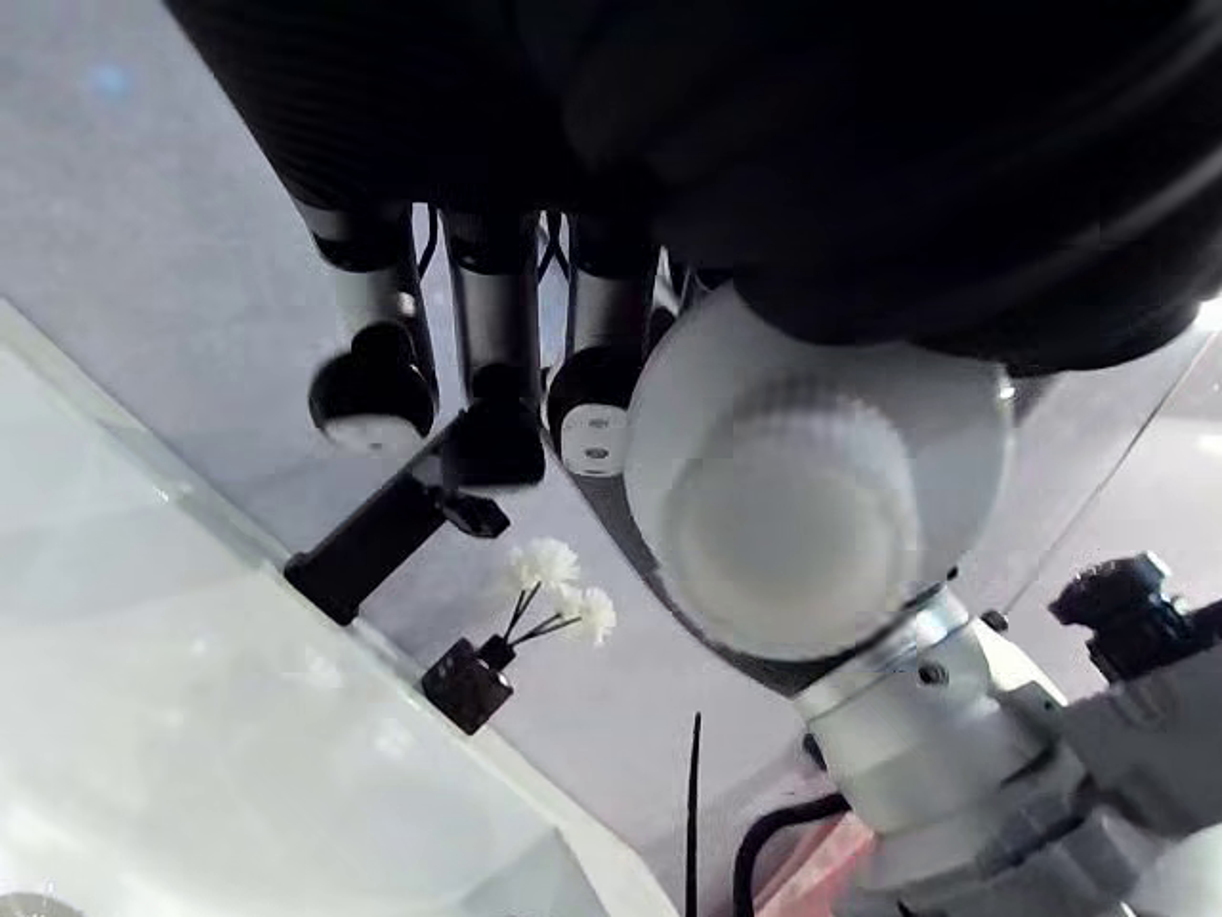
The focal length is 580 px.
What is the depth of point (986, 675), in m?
0.146
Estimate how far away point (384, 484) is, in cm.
43.8
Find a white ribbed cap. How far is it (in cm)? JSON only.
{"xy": [791, 524], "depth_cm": 7.0}
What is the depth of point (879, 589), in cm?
7.4
